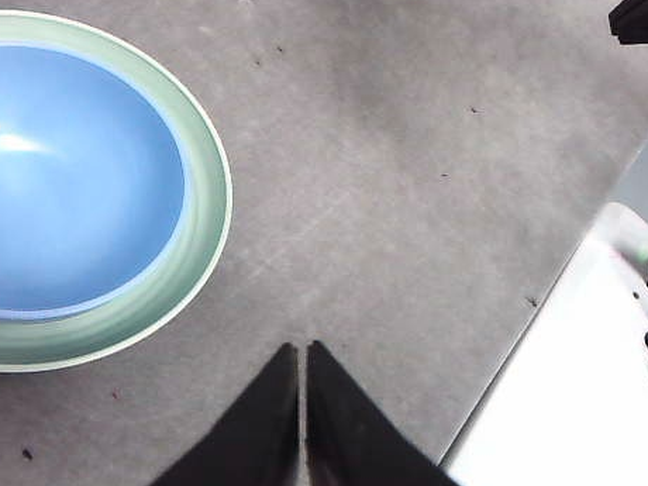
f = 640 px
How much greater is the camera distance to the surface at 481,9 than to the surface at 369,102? roughly 116 mm
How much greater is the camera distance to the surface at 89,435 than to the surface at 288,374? roughly 189 mm
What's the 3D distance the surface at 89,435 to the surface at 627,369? roughly 360 mm
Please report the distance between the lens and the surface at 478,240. roughly 457 mm
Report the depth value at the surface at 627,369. roughly 463 mm
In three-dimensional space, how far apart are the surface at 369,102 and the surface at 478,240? roughly 128 mm
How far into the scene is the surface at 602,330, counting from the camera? roughly 470 mm
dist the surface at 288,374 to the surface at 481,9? roughly 555 mm
